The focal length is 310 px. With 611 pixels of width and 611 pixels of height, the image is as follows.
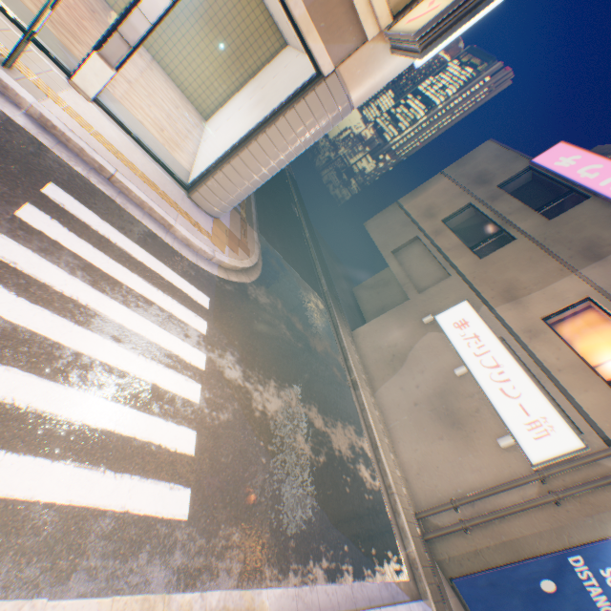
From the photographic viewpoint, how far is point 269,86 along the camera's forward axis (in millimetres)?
9586

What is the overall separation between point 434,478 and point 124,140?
12943 millimetres

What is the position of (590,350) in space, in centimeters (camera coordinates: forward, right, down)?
(1015, 947, 151)

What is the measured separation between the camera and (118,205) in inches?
224

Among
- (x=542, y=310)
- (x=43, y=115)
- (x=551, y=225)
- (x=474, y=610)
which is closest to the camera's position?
(x=43, y=115)

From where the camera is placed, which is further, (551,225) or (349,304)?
(349,304)

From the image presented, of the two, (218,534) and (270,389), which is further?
(270,389)

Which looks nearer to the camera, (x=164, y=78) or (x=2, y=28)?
(x=2, y=28)

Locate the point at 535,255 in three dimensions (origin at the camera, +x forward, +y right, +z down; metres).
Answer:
(12.41, 9.33, -2.04)

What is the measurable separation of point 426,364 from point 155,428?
11.0 m

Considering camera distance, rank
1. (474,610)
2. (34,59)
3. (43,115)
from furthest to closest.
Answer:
(474,610), (34,59), (43,115)

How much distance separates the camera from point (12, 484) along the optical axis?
2586 millimetres

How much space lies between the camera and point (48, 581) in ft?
8.09

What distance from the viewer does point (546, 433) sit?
9.00m

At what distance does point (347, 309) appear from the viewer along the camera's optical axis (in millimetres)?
18125

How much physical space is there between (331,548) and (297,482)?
1308mm

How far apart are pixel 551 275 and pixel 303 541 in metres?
12.5

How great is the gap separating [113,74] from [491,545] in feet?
48.1

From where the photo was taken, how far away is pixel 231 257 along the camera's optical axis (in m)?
8.16

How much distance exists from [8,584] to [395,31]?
27.9 ft

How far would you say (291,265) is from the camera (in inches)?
533

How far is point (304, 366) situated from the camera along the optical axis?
29.4 feet

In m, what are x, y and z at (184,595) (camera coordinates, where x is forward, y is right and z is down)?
(3.23, -1.28, 3.06)
